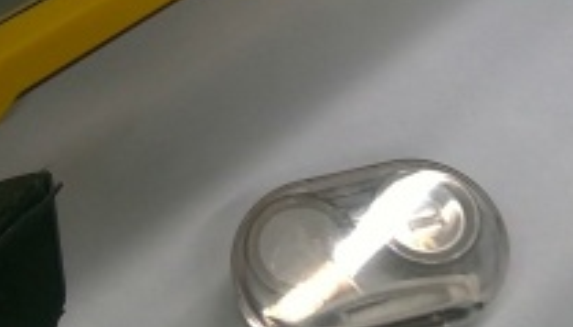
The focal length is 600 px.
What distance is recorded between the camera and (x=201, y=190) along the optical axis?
16.0 centimetres

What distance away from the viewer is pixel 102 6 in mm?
164

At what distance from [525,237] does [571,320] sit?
22 mm

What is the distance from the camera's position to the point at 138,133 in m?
0.17

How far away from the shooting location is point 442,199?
0.14 metres

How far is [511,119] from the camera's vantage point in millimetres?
174

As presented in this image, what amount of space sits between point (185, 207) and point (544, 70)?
116 millimetres

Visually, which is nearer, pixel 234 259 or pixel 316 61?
pixel 234 259

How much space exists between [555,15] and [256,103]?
102 mm

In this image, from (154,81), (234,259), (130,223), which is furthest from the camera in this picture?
(154,81)

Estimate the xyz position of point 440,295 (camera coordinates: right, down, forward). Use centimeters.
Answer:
(3.4, 2.9, 13.4)

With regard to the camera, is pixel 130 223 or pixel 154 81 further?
pixel 154 81

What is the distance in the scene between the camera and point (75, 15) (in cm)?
15.9

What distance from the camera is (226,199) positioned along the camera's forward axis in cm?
15.9

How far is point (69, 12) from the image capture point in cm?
15.9

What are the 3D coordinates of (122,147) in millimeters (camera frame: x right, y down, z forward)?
(-46, -5, 165)

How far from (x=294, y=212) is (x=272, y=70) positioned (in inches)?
2.26
